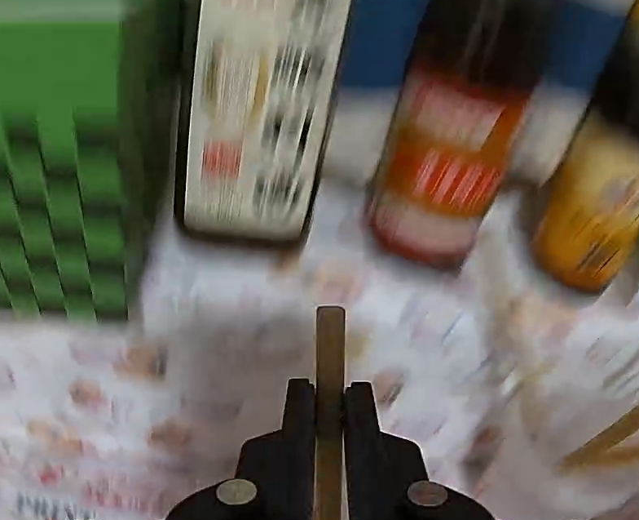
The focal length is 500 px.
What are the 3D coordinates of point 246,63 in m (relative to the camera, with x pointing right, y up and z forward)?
(-0.029, 0.079, 0.190)

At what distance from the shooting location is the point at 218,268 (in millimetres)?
240

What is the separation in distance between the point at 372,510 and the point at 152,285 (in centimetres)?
16.9

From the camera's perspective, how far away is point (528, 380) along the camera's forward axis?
29.0 cm

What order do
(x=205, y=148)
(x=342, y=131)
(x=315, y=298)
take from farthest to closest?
(x=342, y=131), (x=315, y=298), (x=205, y=148)

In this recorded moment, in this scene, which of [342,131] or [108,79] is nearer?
[108,79]

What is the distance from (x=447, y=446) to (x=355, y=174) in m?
0.188

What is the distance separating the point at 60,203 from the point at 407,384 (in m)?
0.204

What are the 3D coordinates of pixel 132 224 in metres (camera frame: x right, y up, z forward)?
(-0.073, 0.014, 0.185)

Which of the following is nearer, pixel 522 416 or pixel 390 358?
pixel 390 358

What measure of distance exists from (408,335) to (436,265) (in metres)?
0.043

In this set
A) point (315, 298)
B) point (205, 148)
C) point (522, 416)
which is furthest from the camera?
point (522, 416)

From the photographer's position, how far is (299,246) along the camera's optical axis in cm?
25.0

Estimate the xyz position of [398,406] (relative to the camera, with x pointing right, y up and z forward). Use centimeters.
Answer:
(4.7, -8.7, 28.7)

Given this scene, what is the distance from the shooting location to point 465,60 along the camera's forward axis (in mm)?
212

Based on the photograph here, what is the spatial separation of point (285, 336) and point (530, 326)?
135 mm

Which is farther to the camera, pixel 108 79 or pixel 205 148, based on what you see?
pixel 205 148

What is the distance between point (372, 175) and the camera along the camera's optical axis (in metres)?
0.280

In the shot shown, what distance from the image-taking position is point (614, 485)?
0.223 metres

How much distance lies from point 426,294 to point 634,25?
7.45 inches

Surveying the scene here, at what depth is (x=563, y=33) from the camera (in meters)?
0.232

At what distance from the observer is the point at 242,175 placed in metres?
0.222

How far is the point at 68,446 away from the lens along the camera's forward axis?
0.904 feet
